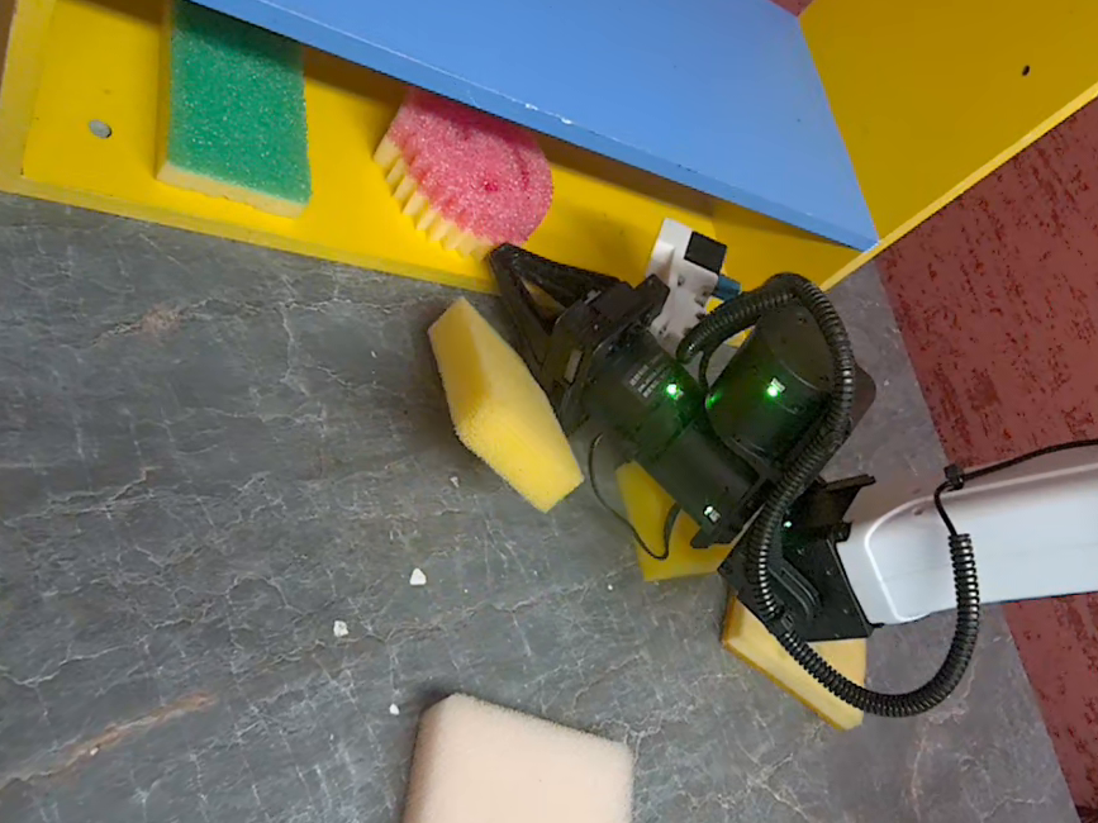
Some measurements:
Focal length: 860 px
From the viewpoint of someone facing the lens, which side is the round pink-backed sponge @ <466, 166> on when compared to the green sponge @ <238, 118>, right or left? left
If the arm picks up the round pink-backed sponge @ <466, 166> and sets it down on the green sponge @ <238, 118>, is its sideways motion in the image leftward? yes
